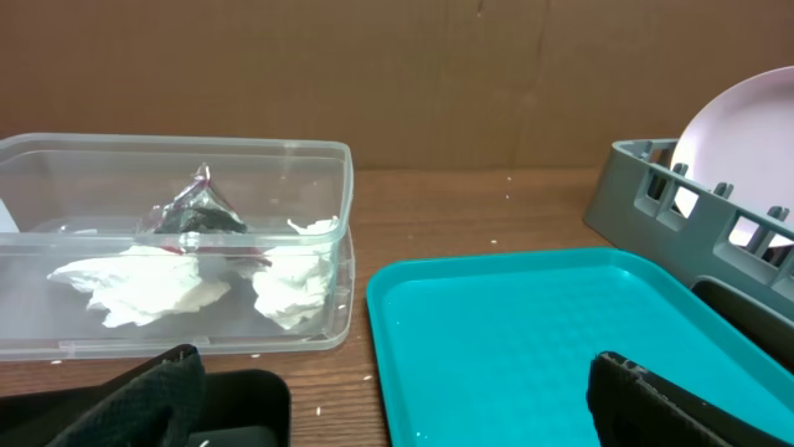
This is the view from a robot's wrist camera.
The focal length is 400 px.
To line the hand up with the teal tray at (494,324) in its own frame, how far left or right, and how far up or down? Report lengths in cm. 8.2 cm to the right, 15.4 cm down
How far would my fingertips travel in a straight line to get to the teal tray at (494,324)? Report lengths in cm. roughly 26.5 cm
